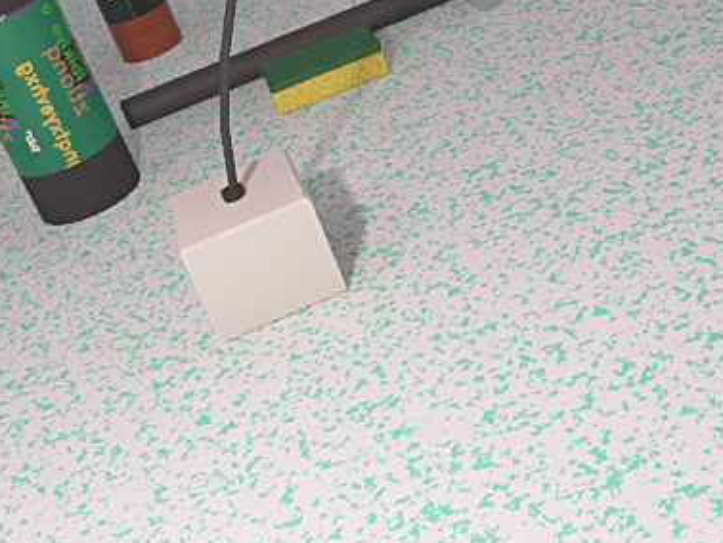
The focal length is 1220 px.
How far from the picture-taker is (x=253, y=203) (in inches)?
24.98

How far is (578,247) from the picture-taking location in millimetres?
608

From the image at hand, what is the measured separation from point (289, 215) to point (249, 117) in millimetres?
304

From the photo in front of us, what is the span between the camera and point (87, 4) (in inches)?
53.82

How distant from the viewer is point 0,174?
984 mm

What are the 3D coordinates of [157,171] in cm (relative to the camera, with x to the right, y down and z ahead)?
(-14.6, -7.2, 87.9)

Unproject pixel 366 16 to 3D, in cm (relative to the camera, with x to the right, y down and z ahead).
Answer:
(0.4, -20.1, 95.6)

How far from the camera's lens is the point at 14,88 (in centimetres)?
79.9

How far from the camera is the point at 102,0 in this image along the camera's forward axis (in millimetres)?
1091

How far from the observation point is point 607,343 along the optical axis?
0.54 meters

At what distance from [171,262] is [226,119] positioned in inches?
5.95

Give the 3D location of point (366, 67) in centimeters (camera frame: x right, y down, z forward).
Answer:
(0.3, -14.8, 88.1)

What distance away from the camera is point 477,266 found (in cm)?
62.5

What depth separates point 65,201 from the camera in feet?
2.76
